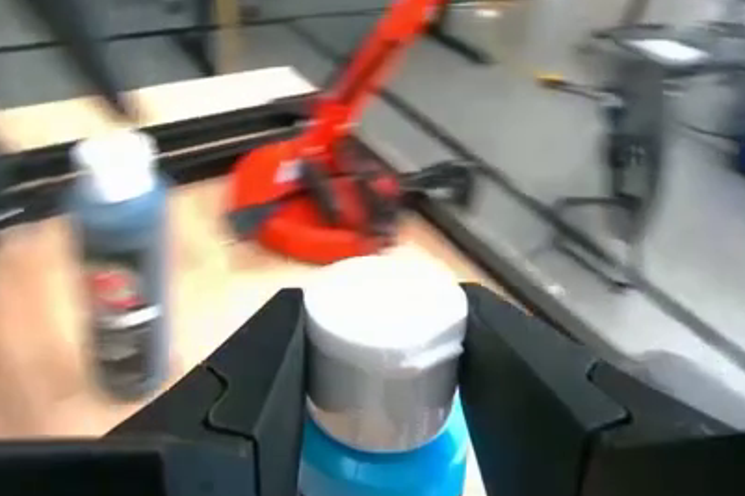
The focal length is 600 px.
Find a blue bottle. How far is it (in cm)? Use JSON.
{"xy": [117, 194], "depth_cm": 28.1}
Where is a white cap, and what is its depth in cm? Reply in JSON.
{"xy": [117, 155], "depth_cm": 28.0}
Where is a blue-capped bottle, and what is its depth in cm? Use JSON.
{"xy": [385, 443], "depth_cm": 9.2}
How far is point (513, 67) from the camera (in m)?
3.04
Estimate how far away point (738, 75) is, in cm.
311.3
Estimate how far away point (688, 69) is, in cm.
302.8
